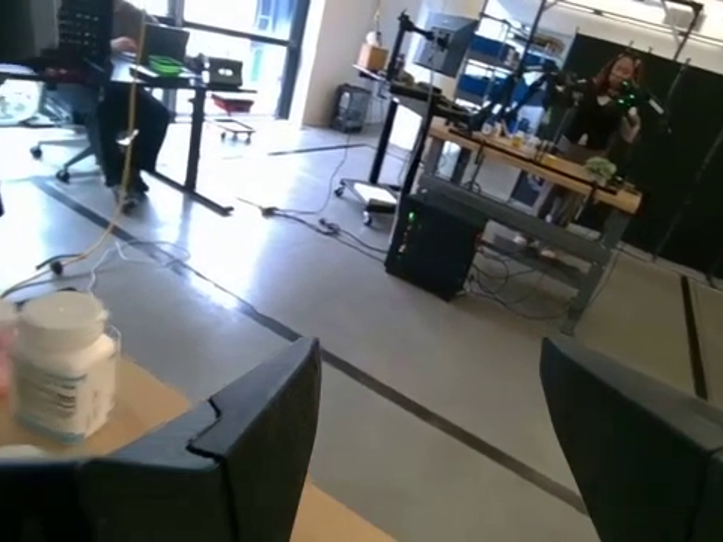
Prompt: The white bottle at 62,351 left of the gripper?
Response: yes

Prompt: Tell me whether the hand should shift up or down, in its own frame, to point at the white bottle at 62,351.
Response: Move the gripper down.

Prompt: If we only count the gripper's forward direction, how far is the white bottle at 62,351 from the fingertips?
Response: It's 0.14 metres.

